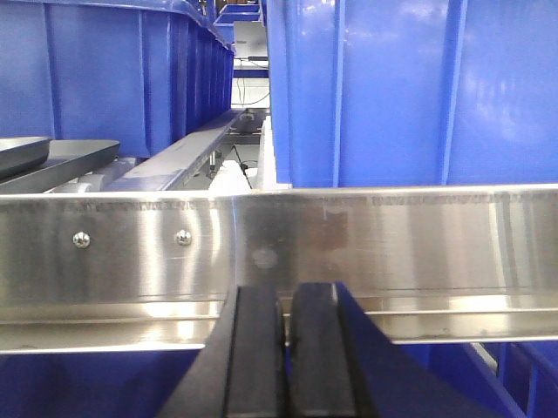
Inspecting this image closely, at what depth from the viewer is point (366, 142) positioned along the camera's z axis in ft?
0.82

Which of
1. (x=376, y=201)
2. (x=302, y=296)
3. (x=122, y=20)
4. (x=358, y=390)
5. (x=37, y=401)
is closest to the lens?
(x=358, y=390)

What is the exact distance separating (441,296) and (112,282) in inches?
7.49

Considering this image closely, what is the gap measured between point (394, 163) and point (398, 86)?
4.4 centimetres

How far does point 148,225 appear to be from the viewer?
0.784ft

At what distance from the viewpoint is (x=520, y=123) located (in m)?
0.25

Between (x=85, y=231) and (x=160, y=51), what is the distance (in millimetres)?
273

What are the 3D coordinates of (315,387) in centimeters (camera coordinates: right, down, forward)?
(0.6, 3.4, 7.6)

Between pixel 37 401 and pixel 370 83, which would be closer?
pixel 370 83

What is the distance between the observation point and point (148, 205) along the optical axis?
0.24 meters

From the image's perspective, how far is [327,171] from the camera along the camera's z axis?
0.26 meters

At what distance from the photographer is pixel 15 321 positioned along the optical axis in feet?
0.82

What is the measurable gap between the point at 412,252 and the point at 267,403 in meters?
0.19

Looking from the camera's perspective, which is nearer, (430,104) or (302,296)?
(302,296)

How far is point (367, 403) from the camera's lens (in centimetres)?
6.7

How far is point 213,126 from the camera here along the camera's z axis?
1.959ft

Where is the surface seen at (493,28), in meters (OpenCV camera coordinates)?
(0.114, -0.090, 0.231)

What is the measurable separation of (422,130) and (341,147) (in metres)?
0.05

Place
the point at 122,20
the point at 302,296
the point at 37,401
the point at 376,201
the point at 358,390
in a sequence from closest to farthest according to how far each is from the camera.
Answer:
the point at 358,390 < the point at 302,296 < the point at 376,201 < the point at 122,20 < the point at 37,401

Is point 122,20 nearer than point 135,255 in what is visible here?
No

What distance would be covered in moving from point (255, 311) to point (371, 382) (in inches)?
1.31

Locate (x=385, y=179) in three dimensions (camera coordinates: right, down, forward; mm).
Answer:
(63, -10, 257)

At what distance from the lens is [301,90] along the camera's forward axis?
0.788 feet
